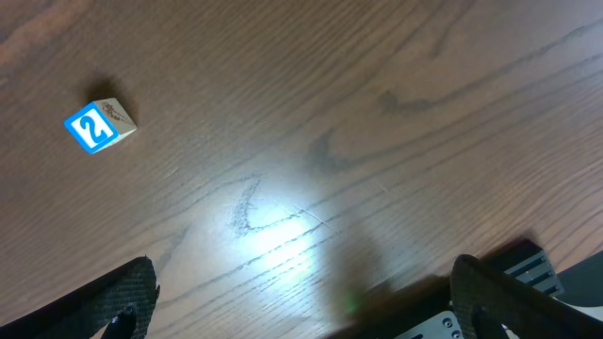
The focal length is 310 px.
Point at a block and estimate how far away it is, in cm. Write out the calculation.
Pixel: (101, 123)
Opposite edges: (78, 140), (123, 108)
Apparent size = sqrt((123 - 78)**2 + (140 - 108)**2) = 55 px
Real size ~ 4.0 cm
Distance from the camera = focal length * real size / apparent size = 310 * 4.0 / 55 = 22.5 cm
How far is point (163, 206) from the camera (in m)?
0.277
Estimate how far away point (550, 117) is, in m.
0.265
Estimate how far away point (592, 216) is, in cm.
29.8
